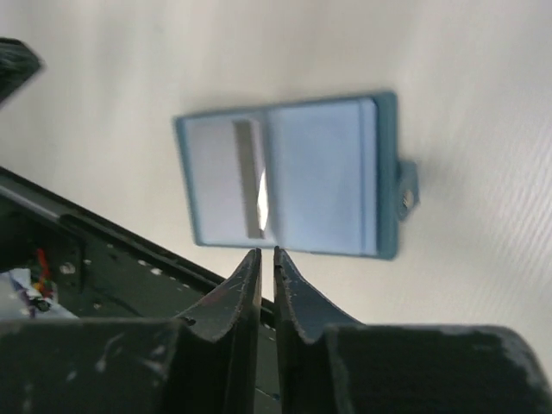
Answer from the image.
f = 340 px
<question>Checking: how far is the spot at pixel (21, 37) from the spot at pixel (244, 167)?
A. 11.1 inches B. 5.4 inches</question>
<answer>A.</answer>
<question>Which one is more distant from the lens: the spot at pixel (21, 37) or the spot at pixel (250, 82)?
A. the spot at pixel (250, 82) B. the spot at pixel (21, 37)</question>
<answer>B.</answer>
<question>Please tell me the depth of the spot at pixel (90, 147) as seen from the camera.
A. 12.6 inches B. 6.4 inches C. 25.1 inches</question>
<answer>A.</answer>
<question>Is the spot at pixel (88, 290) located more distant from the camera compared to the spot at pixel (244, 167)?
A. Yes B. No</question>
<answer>A.</answer>
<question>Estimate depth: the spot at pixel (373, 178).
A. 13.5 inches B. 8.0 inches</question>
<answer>B.</answer>
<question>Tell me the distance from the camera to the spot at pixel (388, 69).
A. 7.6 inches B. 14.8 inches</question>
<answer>A.</answer>
